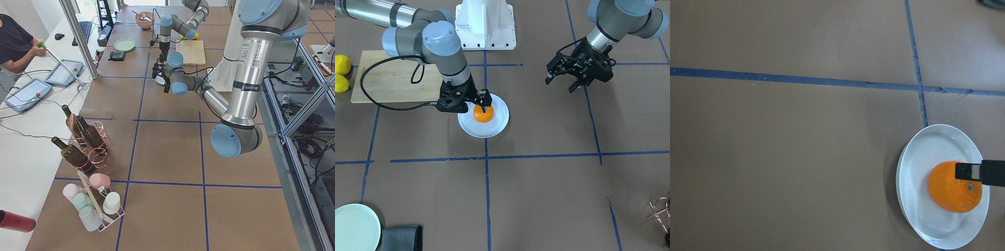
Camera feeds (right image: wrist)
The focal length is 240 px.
Out of the plate at (916, 172) and pixel (779, 242), which is closer in?
=> pixel (779, 242)
What's the depth to pixel (854, 11)?
=> 388 millimetres
what depth is pixel (990, 36) at
=> 527 millimetres
